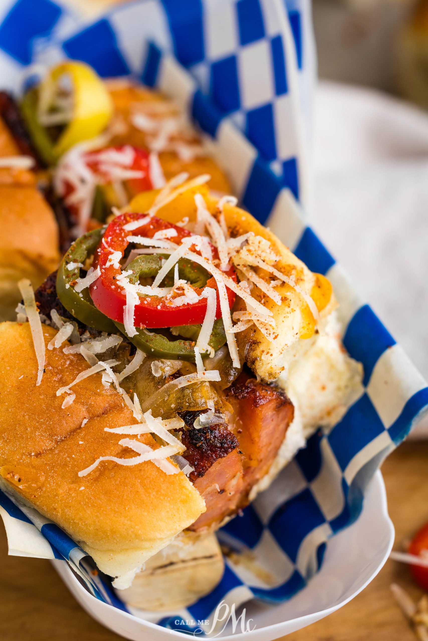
[request] Teleop here, how wide is the sandwich at (109, 142) so I can set the jaws?
A) 4 cm
B) 17 cm
C) 10 cm
D) 6 cm
[reply] D)
[request] what is distance between the red bell pepper ring at (151, 303) and the sandwich at (109, 142)
A) 21 cm
B) 10 cm
C) 5 cm
D) 2 cm
[reply] B)
[request] how long is the shredded white cheese at (33, 324)
(in cm)
[reply] 2 cm.
[request] What's the z-distance of the sandwich at (109, 142) from the camera?
A) 42 cm
B) 24 cm
C) 13 cm
[reply] B)
[request] Please identify which of the red bell pepper ring at (151, 303) and the golden brown bun at (139, 137) is nearest the camera.
A) the golden brown bun
B) the red bell pepper ring
[reply] B)
[request] Would a 1 cm slot accommodate the red bell pepper ring at (151, 303) widthwise?
A) Yes
B) No
[reply] B)
[request] In three-dimensional space, how far apart are the golden brown bun at (139, 137) and the shredded white cheese at (33, 324)?
A) 9 cm
B) 13 cm
[reply] A)
